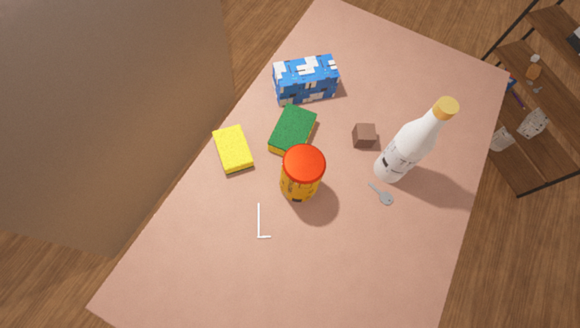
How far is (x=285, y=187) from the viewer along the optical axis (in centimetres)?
54.7

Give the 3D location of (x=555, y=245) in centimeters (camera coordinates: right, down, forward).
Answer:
(119.8, 36.9, 138.7)

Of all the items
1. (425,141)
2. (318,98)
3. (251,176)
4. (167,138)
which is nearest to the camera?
(425,141)

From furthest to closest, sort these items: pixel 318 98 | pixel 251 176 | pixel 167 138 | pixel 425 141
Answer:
pixel 167 138 → pixel 318 98 → pixel 251 176 → pixel 425 141

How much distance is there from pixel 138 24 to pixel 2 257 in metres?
1.121

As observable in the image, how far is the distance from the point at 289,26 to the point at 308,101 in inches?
51.66

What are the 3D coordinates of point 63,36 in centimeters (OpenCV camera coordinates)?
(-46.4, -26.1, 62.8)

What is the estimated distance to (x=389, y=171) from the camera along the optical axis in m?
0.578

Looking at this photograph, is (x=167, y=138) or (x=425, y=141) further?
(x=167, y=138)

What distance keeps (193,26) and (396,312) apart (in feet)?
3.204

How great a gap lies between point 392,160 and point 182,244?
403 millimetres

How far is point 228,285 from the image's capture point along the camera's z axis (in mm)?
523

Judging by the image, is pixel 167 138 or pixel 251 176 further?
pixel 167 138

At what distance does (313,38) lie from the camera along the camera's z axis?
0.764 meters

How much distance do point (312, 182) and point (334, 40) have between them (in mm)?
439

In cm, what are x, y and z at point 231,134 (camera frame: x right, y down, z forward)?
(-11.6, -5.7, 60.7)

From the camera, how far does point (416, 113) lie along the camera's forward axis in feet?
2.278

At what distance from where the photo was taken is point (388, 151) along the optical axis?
552mm

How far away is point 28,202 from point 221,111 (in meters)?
0.884

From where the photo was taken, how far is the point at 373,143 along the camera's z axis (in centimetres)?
63.1

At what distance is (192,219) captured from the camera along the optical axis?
564 millimetres

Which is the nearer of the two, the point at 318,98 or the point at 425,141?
the point at 425,141

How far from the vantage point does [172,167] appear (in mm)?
1310
